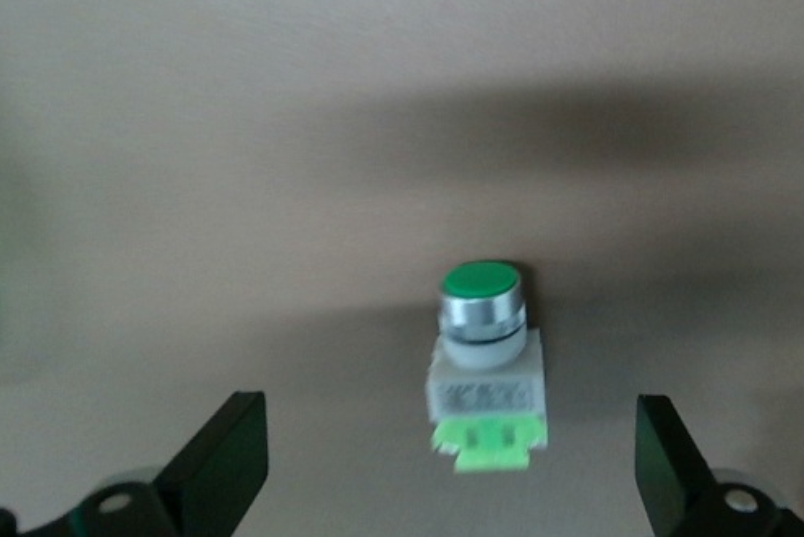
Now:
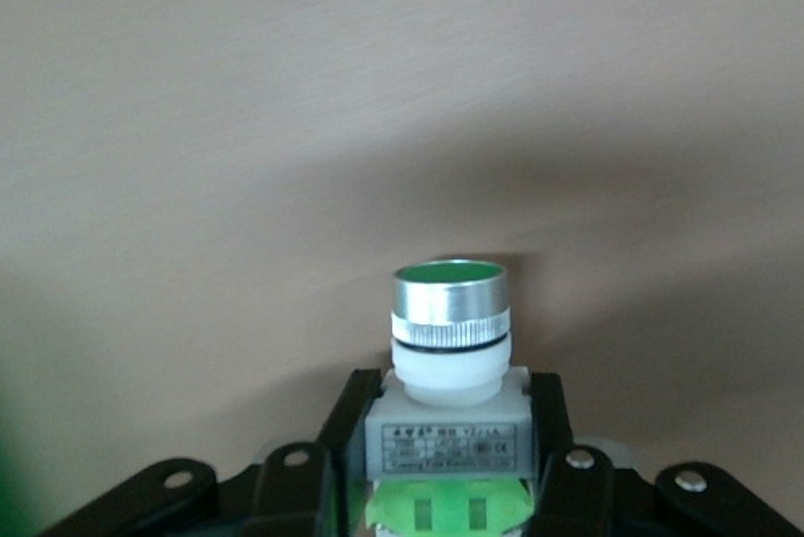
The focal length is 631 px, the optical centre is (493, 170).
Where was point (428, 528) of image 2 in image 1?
moved
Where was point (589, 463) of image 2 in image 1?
on the gripper
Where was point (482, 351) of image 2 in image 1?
moved
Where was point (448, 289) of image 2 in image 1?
moved
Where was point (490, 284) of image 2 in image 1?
moved
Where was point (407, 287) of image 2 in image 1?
moved
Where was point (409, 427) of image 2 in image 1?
moved
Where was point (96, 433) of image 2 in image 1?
out of view
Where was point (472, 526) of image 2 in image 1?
moved
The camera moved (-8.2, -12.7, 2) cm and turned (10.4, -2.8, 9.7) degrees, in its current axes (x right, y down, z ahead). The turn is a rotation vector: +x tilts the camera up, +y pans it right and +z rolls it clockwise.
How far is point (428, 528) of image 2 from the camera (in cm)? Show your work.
Same point in image 1: it moved, so can't triangulate
Estimated depth ≈ 13.0 cm
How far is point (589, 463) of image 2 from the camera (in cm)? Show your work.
Same point in image 1: it moves with the camera, so can't triangulate
Estimated depth ≈ 11.5 cm
